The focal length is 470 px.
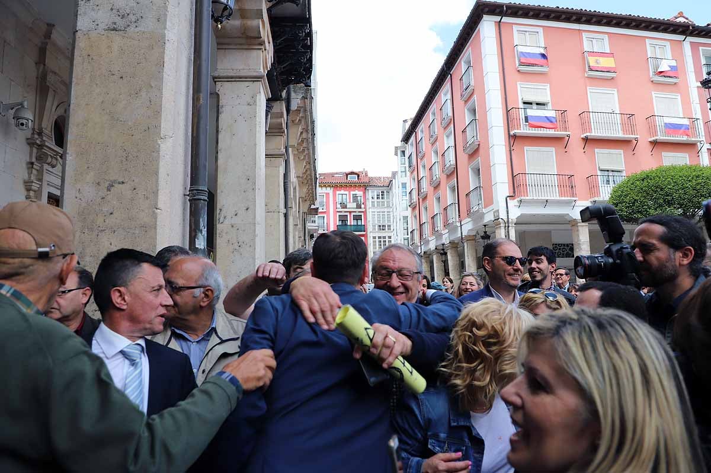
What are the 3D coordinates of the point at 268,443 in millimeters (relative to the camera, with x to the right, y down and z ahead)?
(-307, 729, 1655)

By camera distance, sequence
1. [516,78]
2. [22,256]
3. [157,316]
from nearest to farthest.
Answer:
[22,256], [157,316], [516,78]

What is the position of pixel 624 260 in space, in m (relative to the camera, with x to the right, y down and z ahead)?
(1.54, 0.14, 2.67)

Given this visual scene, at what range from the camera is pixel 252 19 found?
619 centimetres

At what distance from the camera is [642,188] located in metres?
19.1

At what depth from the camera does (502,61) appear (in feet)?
74.0

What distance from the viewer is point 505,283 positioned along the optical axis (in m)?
4.09

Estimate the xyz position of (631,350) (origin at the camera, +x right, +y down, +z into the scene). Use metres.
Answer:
(0.66, 0.27, 1.12)

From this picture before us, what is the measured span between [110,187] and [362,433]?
260cm

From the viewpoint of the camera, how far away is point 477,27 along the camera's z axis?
77.3 ft

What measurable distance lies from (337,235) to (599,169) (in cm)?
2426

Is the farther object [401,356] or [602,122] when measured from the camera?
[602,122]

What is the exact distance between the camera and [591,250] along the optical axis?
25.5 m

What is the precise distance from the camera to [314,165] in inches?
920

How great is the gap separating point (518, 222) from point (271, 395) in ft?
77.3

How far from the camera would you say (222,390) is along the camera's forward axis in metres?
1.45

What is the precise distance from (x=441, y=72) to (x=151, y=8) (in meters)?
27.1

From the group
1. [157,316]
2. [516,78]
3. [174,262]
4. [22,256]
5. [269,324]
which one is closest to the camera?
[22,256]

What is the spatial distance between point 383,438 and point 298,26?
8691 mm

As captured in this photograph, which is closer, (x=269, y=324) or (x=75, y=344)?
(x=75, y=344)

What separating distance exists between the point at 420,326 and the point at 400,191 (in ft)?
171

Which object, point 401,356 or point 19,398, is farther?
point 401,356

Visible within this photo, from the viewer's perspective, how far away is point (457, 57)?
26750 millimetres
